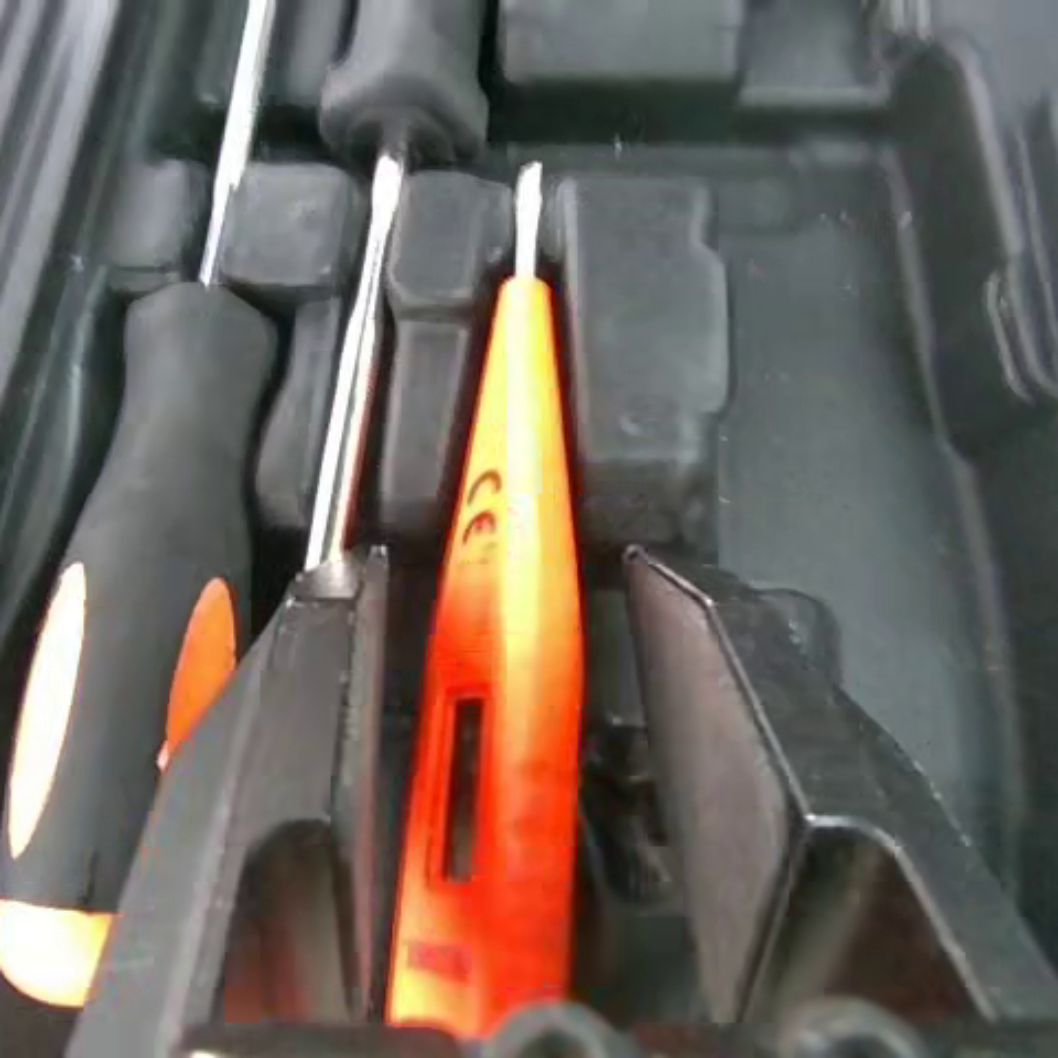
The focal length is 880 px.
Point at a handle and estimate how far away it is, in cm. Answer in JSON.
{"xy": [404, 87], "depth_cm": 12.3}
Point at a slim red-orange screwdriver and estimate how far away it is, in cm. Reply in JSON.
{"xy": [488, 858], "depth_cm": 7.5}
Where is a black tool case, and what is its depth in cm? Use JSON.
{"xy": [845, 221], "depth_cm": 12.8}
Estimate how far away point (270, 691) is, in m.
0.067
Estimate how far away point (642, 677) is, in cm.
8.7
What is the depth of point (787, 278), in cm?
12.7
